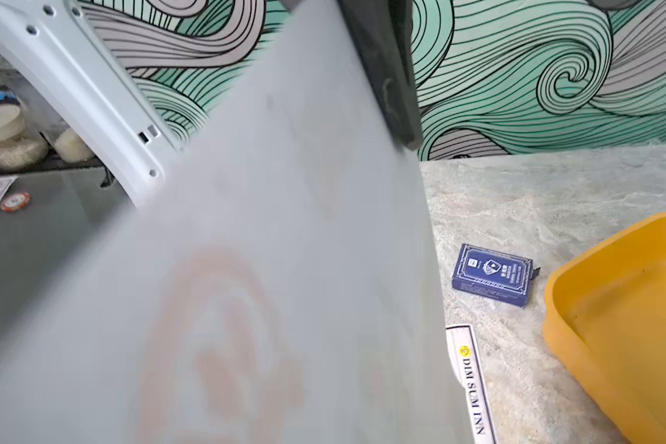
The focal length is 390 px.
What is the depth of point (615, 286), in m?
0.499
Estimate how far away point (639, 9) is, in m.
0.578
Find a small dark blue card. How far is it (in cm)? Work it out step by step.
Location: (491, 274)
Endpoints: (456, 264), (529, 284)
Size in the image = √((529 − 456)² + (284 − 264)²) = 76 px
Actual size ≈ 9.2 cm
Distance from the camera = focal length × actual size ÷ size in the image = 390 × 9.2 ÷ 76 = 47.2 cm
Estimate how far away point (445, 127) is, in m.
0.693
